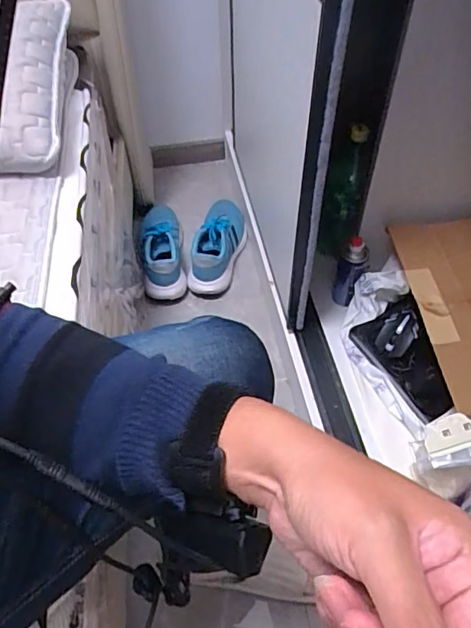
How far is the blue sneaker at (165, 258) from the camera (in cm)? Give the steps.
Edge pixels: (157, 205), (167, 301)
Physical size parallel to the image plane ≈ 23.2 cm
Apparent size = √((167 - 157)² + (301 - 205)²) = 97 px
Focal length ≈ 510 px
Depth = focal length · physical size / apparent size = 510 · 23.2 / 97 = 122.0 cm
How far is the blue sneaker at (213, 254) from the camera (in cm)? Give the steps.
Edge pixels: (231, 201), (198, 295)
Physical size parallel to the image plane ≈ 24.3 cm
Apparent size = √((231 - 198)² + (295 - 201)²) = 100 px
Depth = focal length · physical size / apparent size = 510 · 24.3 / 100 = 123.9 cm
